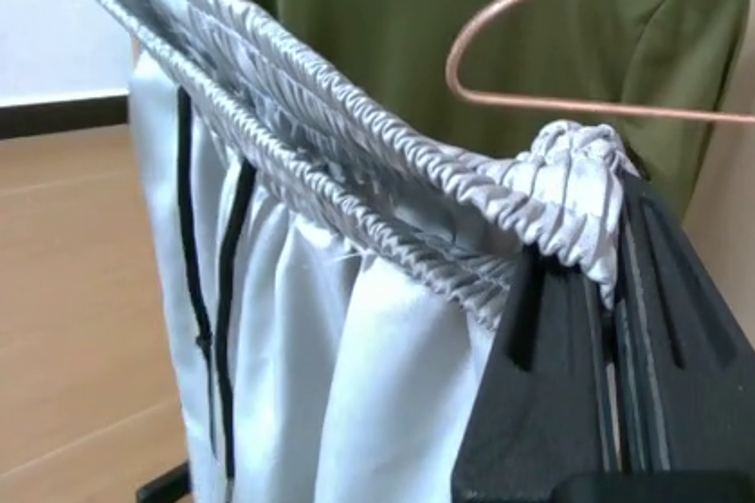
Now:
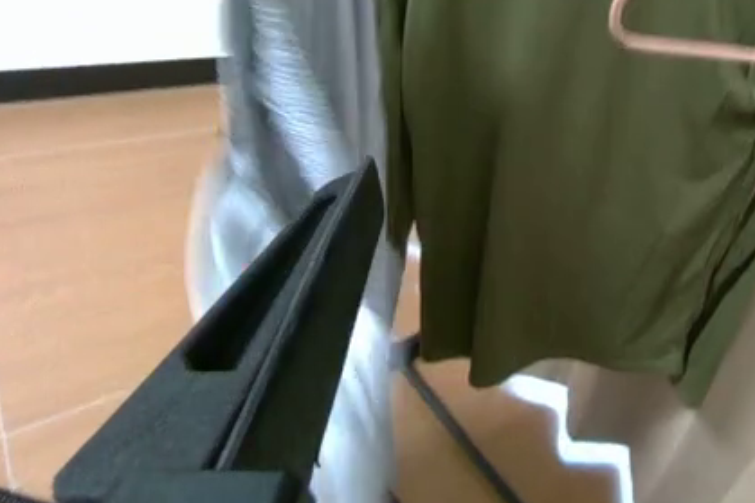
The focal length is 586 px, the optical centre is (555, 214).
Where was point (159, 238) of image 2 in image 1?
[25, 303]
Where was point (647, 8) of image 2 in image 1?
[519, 53]
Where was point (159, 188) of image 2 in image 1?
[24, 246]
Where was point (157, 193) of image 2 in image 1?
[22, 253]
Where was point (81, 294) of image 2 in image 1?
out of view
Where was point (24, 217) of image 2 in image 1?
out of view
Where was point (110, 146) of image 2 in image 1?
out of view
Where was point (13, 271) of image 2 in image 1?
out of view
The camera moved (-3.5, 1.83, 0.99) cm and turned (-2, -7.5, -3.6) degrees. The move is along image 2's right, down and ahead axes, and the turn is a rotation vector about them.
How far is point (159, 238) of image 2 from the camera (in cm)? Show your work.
Match in image 1: (25, 303)
Lens distortion: too large to triangulate
Depth by eye ≈ 119.2 cm
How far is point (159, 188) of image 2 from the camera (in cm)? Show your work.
Match in image 1: (24, 246)
Lens distortion: too large to triangulate
Depth by eye ≈ 130.0 cm
